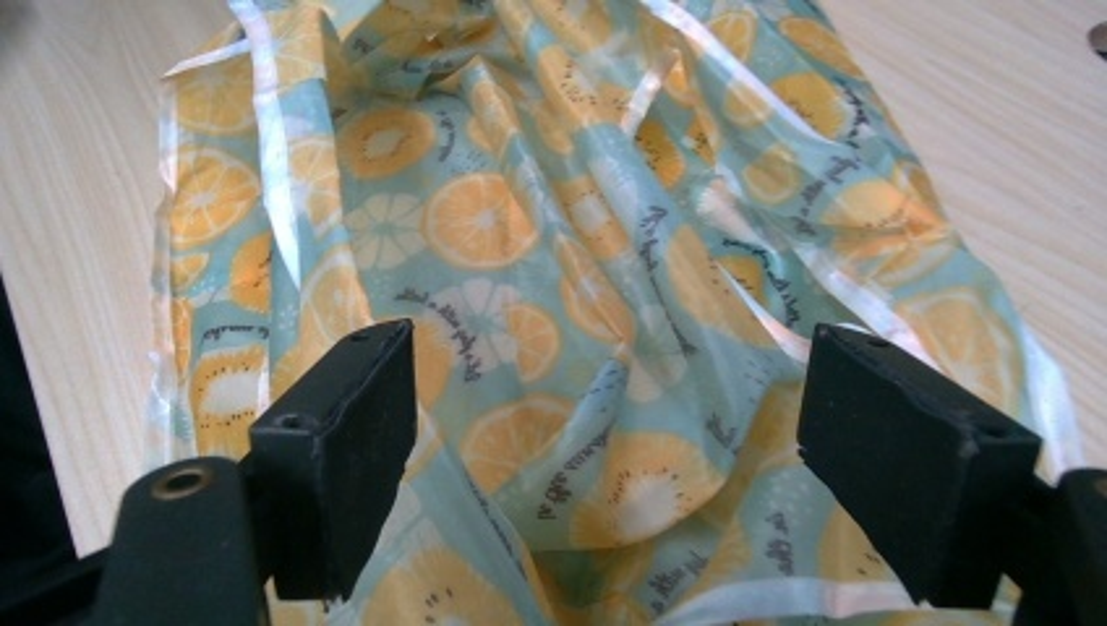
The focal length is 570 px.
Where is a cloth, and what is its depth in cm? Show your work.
Position in the image: (604, 183)
Endpoints: (157, 311), (1014, 311)
Apparent span = 1014 - 157 = 857 px
Real span ≈ 28.9 cm
Distance = focal length × real span / apparent span = 570 × 28.9 / 857 = 19.2 cm
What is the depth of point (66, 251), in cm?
24.2
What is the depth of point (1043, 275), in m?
0.227
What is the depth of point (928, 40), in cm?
30.3
